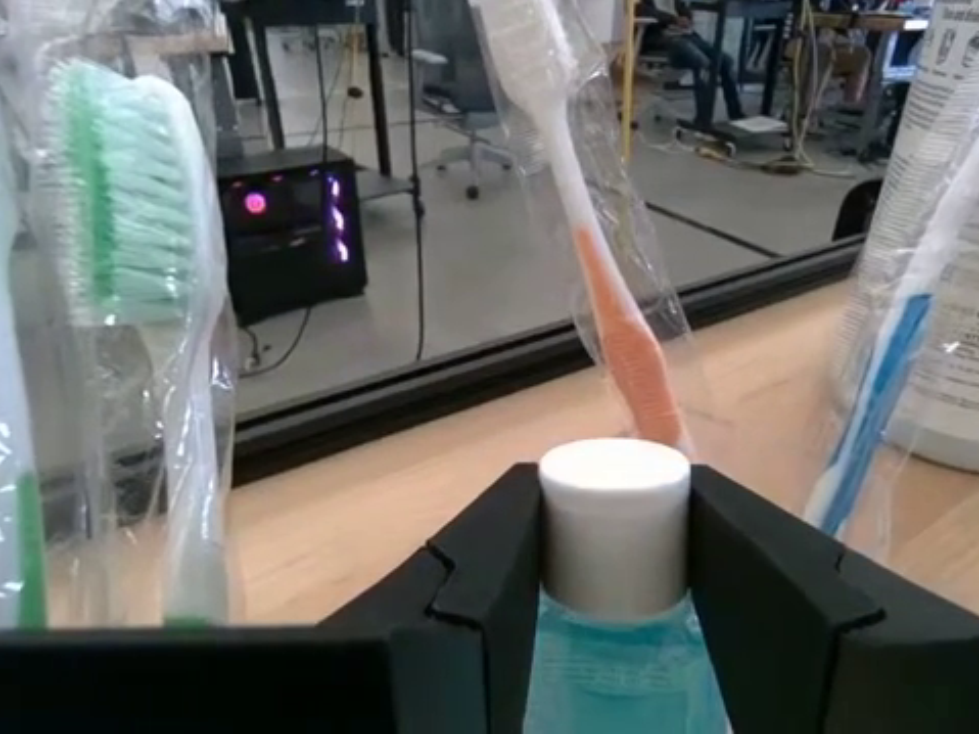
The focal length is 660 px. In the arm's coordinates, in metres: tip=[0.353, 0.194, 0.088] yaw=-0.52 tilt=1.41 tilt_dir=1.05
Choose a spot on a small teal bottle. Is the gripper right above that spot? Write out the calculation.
Small teal bottle: at (622, 679)
Spot straight below the gripper: (610, 488)
Offset right in the picture ≈ 0.003 m
Offset up in the picture ≈ -0.019 m
Picture right, in the arm's axes = (cos(yaw), sin(yaw)) = (cos(-0.52), sin(-0.52)) = (0.868, -0.497)
Picture up, in the arm's axes = (-sin(yaw), cos(yaw)) = (0.497, 0.868)
Move = offset right × picture right + offset up × picture up = 0.003 × (0.868, -0.497) + (-0.019) × (0.497, 0.868) = (-0.007, -0.018) m
New position = tip + move = (0.353, 0.194) + (-0.007, -0.018) = (0.346, 0.176) m
Length of the move = √((-0.007)² + (-0.018)²) = 0.019 m
Lined up (within 0.02 m)? 0.019 < 0.02, so yes
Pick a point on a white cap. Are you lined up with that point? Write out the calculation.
White cap: at (614, 479)
Spot straight below the gripper: (610, 488)
Offset right in the picture ≈ -0.001 m
Offset up in the picture ≈ -0.012 m
Picture right, in the arm's axes = (cos(yaw), sin(yaw)) = (cos(-0.52), sin(-0.52)) = (0.868, -0.497)
Picture up, in the arm's axes = (-sin(yaw), cos(yaw)) = (0.497, 0.868)
Move = offset right × picture right + offset up × picture up = -0.001 × (0.868, -0.497) + (-0.012) × (0.497, 0.868) = (-0.007, -0.010) m
New position = tip + move = (0.353, 0.194) + (-0.007, -0.010) = (0.346, 0.184) m
Length of the move = √((-0.007)² + (-0.010)²) = 0.012 m
Lined up (within 0.02 m)? 0.012 < 0.02, so yes
